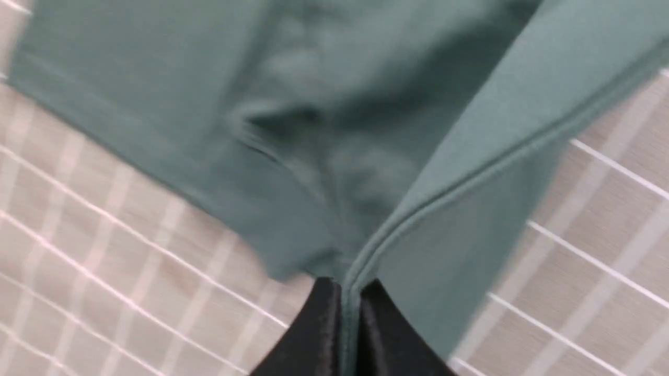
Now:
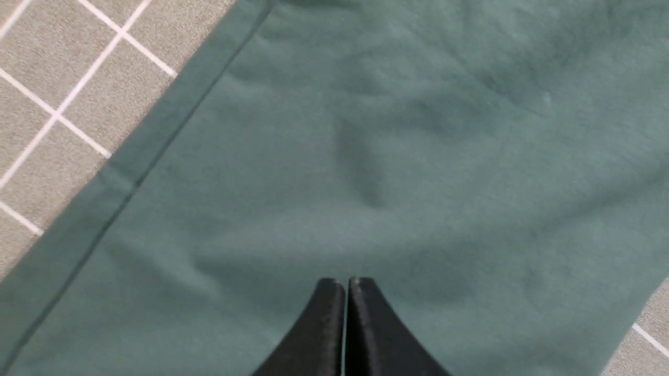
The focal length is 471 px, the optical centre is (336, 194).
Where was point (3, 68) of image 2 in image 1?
out of view
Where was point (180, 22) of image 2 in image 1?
out of view
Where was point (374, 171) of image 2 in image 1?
out of view
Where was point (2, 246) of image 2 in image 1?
out of view
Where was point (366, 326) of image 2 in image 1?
on the gripper
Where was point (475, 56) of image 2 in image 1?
out of view
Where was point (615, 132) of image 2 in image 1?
out of view
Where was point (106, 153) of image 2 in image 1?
out of view
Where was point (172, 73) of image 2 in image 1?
out of view
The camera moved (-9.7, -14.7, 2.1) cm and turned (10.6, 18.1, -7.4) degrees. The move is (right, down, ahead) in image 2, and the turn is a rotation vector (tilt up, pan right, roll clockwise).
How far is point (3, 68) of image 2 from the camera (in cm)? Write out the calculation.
In image 1: out of view, so can't triangulate
Estimated depth ≈ 20.6 cm
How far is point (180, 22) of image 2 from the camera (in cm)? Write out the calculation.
In image 1: out of view, so can't triangulate
Estimated depth ≈ 20.9 cm
